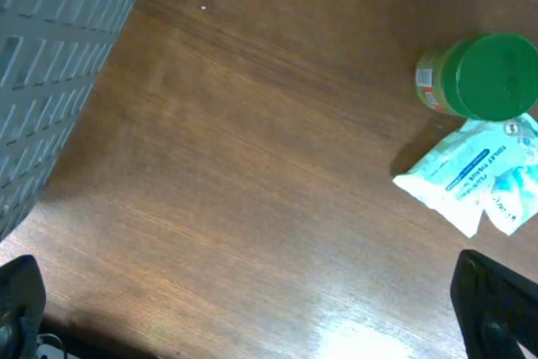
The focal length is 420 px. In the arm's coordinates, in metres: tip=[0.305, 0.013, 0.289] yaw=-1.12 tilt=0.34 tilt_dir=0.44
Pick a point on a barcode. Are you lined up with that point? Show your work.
Barcode: at (424, 72)
Going straight down, the gripper lands at: (249, 129)
Offset right in the picture ≈ 0.152 m
Offset up in the picture ≈ 0.054 m
Picture right, in the arm's axes = (cos(yaw), sin(yaw)) = (cos(-1.12), sin(-1.12)) = (0.436, -0.900)
Picture up, in the arm's axes = (-sin(yaw), cos(yaw)) = (0.900, 0.436)
Move = offset right × picture right + offset up × picture up = 0.152 × (0.436, -0.900) + 0.054 × (0.900, 0.436) = (0.115, -0.113) m
Goal = tip + move = (0.305, 0.013) + (0.115, -0.113) = (0.420, -0.100) m
Distance to move = √(0.115² + (-0.113)²) = 0.161 m
Lined up (within 0.02 m)? 0.161 ≥ 0.02, so no
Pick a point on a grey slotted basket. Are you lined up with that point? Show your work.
Grey slotted basket: at (3, 59)
Going straight down, the gripper lands at: (249, 129)
Offset right in the picture ≈ -0.108 m
Offset up in the picture ≈ 0.053 m
Picture right, in the arm's axes = (cos(yaw), sin(yaw)) = (cos(-1.12), sin(-1.12)) = (0.436, -0.900)
Picture up, in the arm's axes = (-sin(yaw), cos(yaw)) = (0.900, 0.436)
Move = offset right × picture right + offset up × picture up = -0.108 × (0.436, -0.900) + 0.053 × (0.900, 0.436) = (0.001, 0.120) m
Goal = tip + move = (0.305, 0.013) + (0.001, 0.120) = (0.306, 0.133) m
Distance to move = √(0.001² + 0.120²) = 0.120 m
Lined up (within 0.02 m)? 0.120 ≥ 0.02, so no
